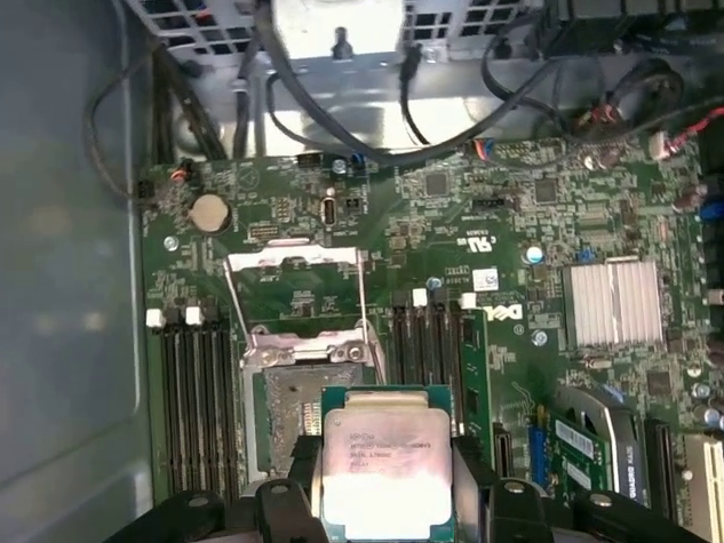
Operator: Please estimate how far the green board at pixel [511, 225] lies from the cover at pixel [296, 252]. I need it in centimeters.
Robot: 11.6 centimeters
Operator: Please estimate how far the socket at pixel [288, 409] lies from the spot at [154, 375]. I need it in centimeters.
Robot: 7.5 centimeters
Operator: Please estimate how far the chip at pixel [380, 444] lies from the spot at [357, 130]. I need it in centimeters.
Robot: 17.8 centimeters
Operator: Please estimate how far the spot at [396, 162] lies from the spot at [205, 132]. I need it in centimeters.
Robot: 11.3 centimeters
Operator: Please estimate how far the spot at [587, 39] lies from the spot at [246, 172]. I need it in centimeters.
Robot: 17.3 centimeters
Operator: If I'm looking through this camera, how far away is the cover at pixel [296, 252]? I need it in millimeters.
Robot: 243 millimeters
